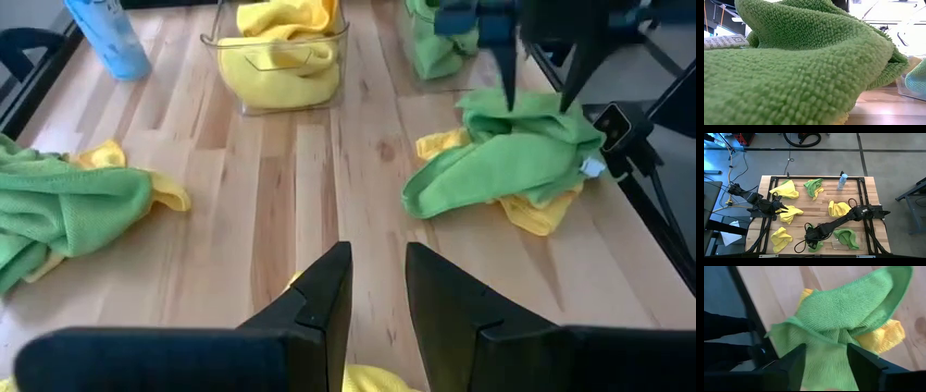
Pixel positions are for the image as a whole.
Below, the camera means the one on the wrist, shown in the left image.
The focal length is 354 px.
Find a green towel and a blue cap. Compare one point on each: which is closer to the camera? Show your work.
Green towel: pixel (505, 158), depth ≈ 33.5 cm
Blue cap: pixel (109, 39), depth ≈ 46.9 cm
Depths: 33.5 < 46.9
Closer to the camera: green towel
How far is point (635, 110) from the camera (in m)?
0.384
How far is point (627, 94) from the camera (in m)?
1.838
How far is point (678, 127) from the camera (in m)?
1.538
